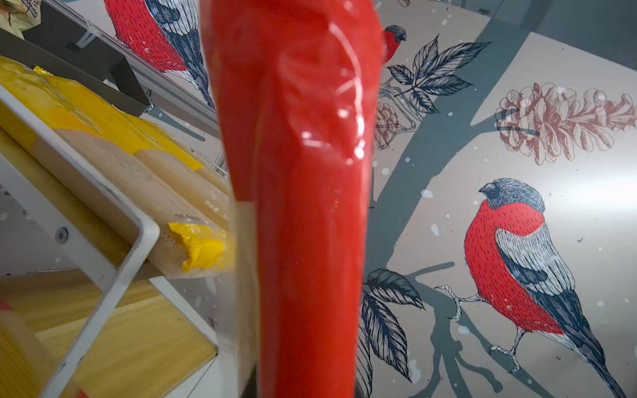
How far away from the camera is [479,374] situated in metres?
0.647

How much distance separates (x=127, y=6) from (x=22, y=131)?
17.02 inches

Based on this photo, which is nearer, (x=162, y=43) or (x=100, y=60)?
(x=100, y=60)

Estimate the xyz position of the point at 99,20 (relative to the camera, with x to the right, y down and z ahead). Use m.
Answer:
(-0.356, -0.271, 0.463)

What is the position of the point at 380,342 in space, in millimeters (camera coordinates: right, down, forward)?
(136, 302, 702)

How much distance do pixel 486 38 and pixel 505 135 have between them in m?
0.215

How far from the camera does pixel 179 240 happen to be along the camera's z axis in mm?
153

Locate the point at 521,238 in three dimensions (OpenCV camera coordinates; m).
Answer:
(0.411, 0.075, 0.650)

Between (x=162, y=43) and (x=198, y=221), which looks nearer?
(x=198, y=221)

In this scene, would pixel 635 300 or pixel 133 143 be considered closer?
pixel 133 143

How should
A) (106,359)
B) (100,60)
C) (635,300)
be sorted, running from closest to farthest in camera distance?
(106,359) < (100,60) < (635,300)

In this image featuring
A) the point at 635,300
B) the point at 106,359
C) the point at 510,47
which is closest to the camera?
the point at 106,359

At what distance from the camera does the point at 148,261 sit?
161 millimetres

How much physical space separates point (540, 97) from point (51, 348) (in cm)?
88.0

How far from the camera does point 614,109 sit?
63.0cm

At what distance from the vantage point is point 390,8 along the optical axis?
78.2cm

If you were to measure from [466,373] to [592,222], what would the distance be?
1.215 feet

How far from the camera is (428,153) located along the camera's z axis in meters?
0.712

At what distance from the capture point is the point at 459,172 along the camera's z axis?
0.691 m

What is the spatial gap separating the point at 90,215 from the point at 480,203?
0.697 m

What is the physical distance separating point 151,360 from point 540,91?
827 millimetres

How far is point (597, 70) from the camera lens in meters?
0.642

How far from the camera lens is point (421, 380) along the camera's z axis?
0.673 meters
